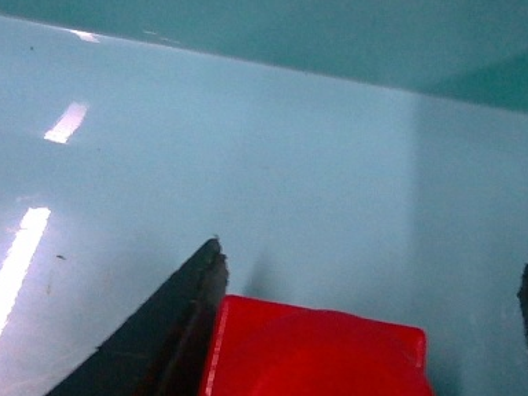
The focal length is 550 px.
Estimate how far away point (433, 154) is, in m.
0.132
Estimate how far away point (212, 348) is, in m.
0.077
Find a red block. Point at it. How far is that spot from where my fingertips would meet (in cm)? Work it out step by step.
Where the fingertips would meet: at (370, 258), depth ≈ 10.1 cm
Red block: at (315, 376), depth ≈ 7.1 cm
Forward = object depth - fingertip depth = 7.1 - 10.1 = -3.0 cm
Right of the fingertips ≈ -1.0 cm
Down from the fingertips ≈ 0.9 cm
Distance = √(forward² + right² + down²) = √((-3.0)² + (-1.0)² + 0.9²) = 3.3 cm
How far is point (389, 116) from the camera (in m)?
0.134
